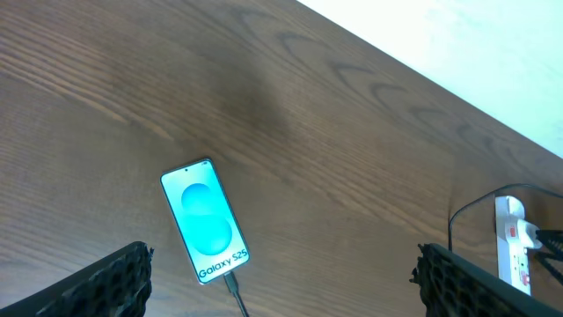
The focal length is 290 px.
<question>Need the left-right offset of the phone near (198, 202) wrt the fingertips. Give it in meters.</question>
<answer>0.109 m left</answer>
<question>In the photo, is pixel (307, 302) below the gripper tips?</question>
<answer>yes</answer>
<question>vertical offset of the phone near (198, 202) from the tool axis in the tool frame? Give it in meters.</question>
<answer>0.138 m down</answer>
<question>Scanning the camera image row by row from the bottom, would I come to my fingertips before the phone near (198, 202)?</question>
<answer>yes</answer>
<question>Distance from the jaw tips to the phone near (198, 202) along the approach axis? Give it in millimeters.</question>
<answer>~232 mm</answer>
